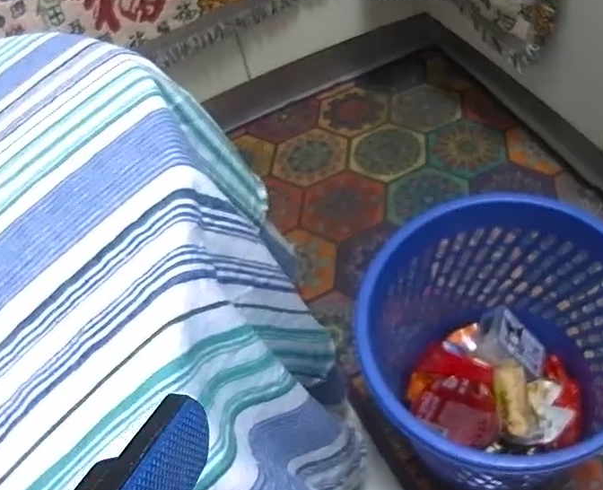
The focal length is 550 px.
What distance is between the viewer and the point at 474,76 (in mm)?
976

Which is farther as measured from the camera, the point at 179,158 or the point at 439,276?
the point at 439,276

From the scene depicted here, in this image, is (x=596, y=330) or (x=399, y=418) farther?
(x=596, y=330)

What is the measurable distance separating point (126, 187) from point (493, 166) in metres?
0.686

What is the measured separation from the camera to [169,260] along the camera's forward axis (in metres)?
0.240

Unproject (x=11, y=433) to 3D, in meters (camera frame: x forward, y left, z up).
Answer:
(0.201, 0.127, -0.076)

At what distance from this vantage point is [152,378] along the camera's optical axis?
0.673 ft

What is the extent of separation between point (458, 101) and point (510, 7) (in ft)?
0.989

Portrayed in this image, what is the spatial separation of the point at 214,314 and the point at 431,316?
1.208 ft

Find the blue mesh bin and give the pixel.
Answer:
(511, 330)

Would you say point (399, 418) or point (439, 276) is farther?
point (439, 276)

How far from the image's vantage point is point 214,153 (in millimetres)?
437

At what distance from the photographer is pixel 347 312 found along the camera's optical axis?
2.405 ft

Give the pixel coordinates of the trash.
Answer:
(500,394)

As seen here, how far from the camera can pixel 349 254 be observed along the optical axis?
2.593 ft

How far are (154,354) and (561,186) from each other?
2.421ft

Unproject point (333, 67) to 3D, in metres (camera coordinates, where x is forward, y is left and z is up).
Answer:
(1.003, -0.051, 0.330)

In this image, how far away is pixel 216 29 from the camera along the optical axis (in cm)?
81.0

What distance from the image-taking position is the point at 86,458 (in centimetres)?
18.9
